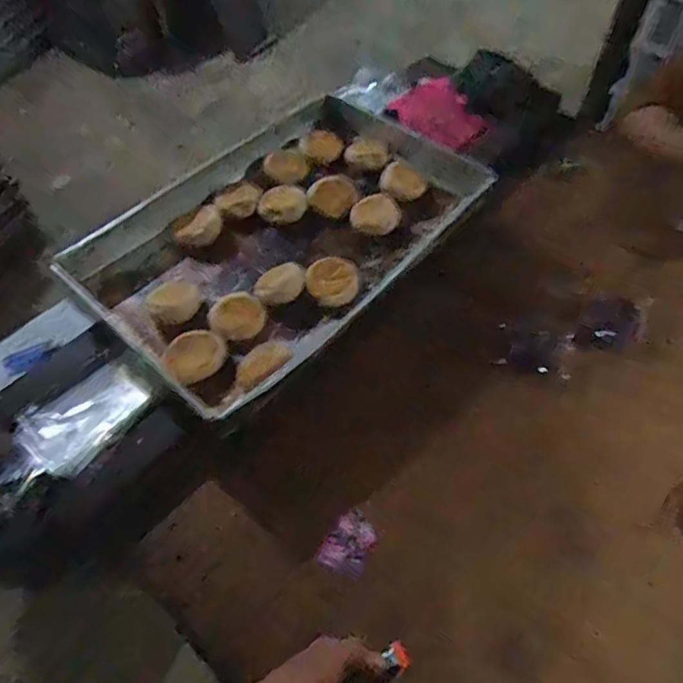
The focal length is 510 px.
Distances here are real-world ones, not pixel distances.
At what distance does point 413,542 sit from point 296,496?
16.2 cm

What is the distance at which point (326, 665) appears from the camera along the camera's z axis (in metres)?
0.391

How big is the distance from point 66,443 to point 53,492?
61 mm

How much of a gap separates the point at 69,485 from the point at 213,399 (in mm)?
205

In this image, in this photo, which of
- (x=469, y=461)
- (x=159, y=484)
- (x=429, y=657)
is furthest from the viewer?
(x=469, y=461)

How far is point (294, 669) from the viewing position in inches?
15.68

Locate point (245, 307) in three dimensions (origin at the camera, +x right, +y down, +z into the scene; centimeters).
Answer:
(-14.3, -5.0, 76.4)

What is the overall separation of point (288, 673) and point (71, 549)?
369 mm

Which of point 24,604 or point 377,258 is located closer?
point 24,604

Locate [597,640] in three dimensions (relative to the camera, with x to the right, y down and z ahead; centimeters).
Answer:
(29.7, 34.7, 59.7)

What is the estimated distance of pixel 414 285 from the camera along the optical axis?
786 mm

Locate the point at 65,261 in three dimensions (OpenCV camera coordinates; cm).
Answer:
(-43.1, -12.5, 80.2)

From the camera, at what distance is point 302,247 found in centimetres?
87.9

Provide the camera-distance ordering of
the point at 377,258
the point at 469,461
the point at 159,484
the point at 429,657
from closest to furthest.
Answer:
the point at 429,657
the point at 159,484
the point at 469,461
the point at 377,258

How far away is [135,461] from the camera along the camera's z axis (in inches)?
26.60

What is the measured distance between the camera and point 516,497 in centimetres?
71.0

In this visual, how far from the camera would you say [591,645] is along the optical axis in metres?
0.592

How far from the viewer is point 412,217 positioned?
899mm

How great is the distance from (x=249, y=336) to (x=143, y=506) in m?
0.265

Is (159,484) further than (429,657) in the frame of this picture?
Yes

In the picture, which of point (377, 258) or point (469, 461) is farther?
point (377, 258)

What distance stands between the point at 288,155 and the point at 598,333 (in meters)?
0.654

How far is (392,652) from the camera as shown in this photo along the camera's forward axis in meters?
0.404
